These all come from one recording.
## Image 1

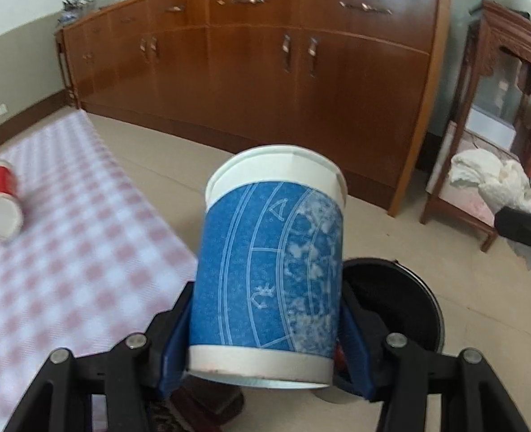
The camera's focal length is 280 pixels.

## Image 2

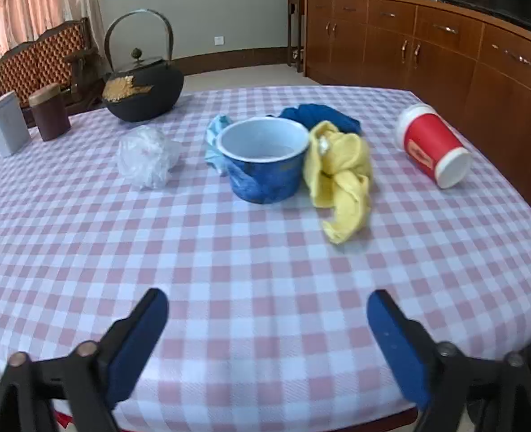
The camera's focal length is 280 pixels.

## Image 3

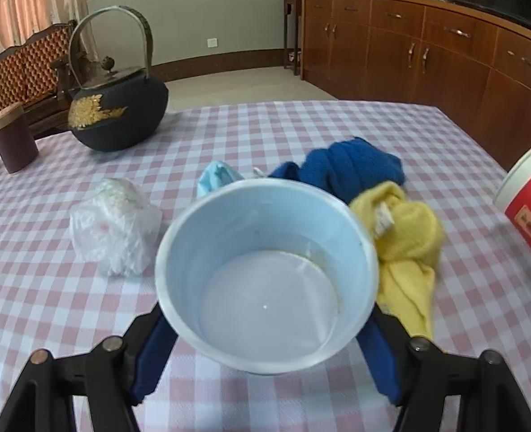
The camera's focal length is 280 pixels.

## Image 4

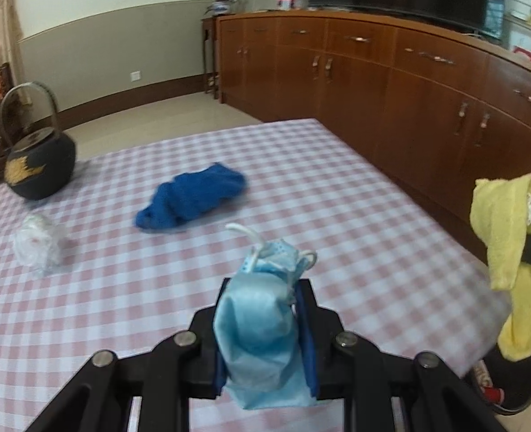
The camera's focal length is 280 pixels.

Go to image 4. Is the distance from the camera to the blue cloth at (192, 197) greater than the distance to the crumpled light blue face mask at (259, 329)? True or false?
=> true
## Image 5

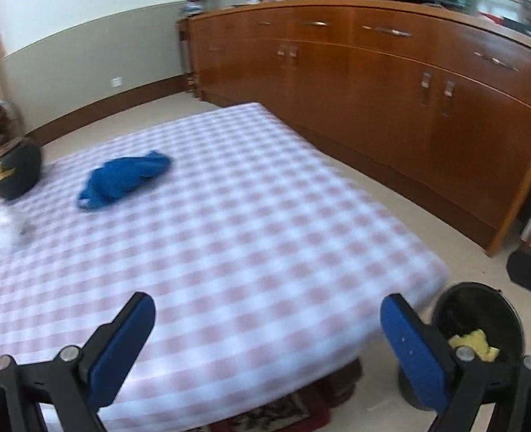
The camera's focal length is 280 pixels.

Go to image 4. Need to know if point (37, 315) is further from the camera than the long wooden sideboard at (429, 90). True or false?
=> false
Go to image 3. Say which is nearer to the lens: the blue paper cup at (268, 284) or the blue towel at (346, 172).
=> the blue paper cup
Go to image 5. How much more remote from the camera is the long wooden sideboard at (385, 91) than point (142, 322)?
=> 795 millimeters
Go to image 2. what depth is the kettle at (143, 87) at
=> 356 millimeters
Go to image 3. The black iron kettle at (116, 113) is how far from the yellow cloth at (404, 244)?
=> 311 millimeters
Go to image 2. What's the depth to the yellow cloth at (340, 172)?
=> 231 millimeters
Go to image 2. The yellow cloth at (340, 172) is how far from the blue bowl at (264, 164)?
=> 69 millimeters
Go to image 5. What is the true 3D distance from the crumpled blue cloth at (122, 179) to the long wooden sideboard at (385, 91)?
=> 952 millimeters
